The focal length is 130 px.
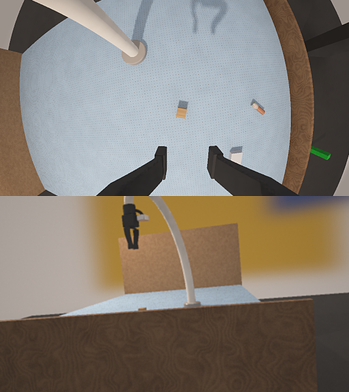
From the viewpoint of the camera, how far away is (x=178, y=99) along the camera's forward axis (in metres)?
0.429

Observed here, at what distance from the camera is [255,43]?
411 millimetres

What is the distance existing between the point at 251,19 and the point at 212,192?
2.412 feet

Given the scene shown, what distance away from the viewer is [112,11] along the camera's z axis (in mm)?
434

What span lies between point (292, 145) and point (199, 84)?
0.555 meters

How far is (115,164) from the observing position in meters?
0.445

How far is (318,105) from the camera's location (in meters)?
0.986

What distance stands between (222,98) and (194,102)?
98 millimetres

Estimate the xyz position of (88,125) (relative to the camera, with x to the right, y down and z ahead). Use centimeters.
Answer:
(-35.1, 10.9, 44.7)

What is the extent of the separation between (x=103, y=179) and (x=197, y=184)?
1.346 feet

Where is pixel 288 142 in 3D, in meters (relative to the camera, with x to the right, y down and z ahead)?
(0.518, 0.199, 0.410)

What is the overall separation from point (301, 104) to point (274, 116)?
0.500 ft

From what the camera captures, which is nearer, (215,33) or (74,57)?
(215,33)

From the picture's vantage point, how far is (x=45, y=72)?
458 mm

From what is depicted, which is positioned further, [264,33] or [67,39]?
[67,39]

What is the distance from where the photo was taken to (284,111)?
1.344 ft

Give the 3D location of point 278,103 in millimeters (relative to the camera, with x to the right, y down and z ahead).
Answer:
(417, 23, 411)

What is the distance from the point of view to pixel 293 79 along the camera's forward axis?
0.403m

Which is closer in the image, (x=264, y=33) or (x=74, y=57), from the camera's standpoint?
(x=264, y=33)

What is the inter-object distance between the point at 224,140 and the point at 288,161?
1.436ft

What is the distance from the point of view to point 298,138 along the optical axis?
38.2 cm
